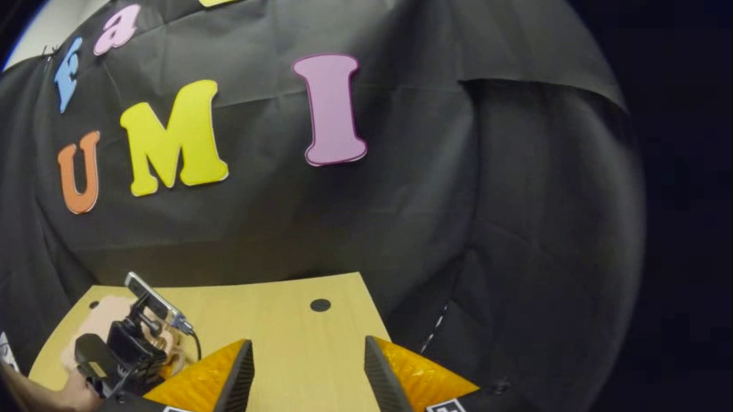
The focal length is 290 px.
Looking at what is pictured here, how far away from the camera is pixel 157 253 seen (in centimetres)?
75.5

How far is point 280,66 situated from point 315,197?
1.434ft

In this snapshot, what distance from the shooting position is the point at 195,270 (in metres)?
0.808

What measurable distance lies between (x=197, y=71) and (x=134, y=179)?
41.7cm

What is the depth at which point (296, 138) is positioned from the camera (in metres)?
0.756

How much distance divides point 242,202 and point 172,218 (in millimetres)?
240

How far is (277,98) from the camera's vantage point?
0.715 meters

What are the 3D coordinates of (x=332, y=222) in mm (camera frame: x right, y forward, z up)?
(-101, 870, -56)

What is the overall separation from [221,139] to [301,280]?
1.820 feet

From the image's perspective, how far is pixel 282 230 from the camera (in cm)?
83.8

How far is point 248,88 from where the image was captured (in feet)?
2.278

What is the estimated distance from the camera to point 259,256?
84.7cm

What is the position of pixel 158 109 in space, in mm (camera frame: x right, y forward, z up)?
(-568, 651, 350)

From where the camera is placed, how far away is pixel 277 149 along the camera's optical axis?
75.3cm

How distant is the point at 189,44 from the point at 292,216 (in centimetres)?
68.4

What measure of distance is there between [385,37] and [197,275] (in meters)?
1.039

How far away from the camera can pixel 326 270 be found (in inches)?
36.16

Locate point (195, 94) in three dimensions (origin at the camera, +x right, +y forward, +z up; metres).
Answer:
(-0.446, 0.663, 0.377)
